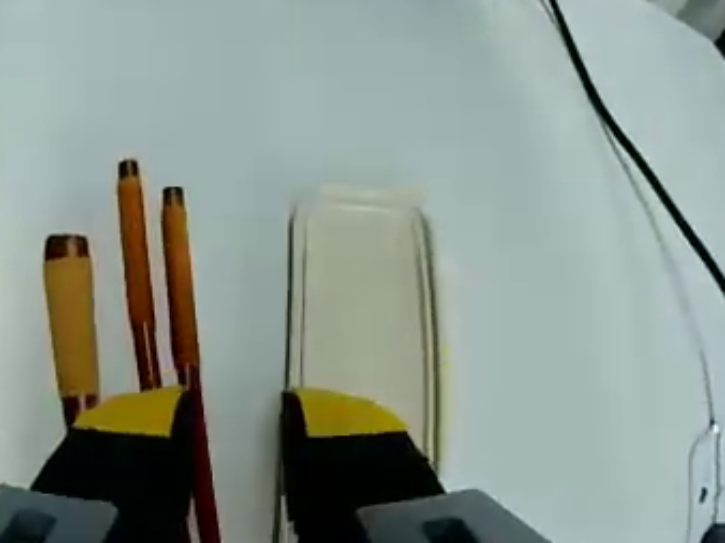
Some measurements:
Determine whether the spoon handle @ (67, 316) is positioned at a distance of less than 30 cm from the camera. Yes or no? yes
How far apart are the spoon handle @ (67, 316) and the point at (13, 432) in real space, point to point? 4.4 cm
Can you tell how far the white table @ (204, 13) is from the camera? 18.5 cm
